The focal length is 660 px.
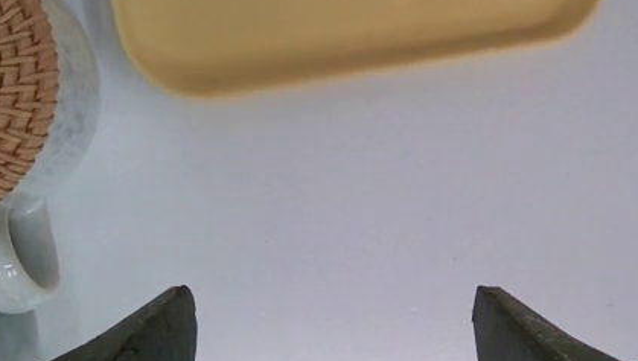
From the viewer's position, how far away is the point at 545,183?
316mm

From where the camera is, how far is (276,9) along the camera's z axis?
29.6cm

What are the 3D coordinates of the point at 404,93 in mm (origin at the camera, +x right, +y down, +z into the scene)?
(40, -40, 305)

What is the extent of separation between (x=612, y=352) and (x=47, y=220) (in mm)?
275

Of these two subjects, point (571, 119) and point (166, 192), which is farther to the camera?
point (571, 119)

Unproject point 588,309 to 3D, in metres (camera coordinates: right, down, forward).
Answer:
(0.136, 0.065, 0.321)

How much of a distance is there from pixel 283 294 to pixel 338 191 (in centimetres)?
5.4

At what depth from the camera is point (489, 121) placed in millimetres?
311

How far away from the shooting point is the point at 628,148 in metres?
0.321

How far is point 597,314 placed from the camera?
1.055 ft

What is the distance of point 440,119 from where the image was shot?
0.308 m

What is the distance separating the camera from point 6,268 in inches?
8.27

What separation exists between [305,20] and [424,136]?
7.5cm

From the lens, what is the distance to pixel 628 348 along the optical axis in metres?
0.324

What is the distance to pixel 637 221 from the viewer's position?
32.3 cm

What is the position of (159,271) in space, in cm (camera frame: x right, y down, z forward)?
(-7.1, 4.1, 29.1)

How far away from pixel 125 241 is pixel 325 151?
97 millimetres

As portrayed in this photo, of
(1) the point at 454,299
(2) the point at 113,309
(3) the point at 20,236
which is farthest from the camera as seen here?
(1) the point at 454,299

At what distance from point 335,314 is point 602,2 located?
0.649 ft

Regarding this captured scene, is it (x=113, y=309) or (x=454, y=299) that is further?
(x=454, y=299)

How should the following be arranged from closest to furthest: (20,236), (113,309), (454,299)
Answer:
(20,236) < (113,309) < (454,299)

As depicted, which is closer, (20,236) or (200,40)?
(20,236)

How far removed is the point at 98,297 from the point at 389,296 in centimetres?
13.1
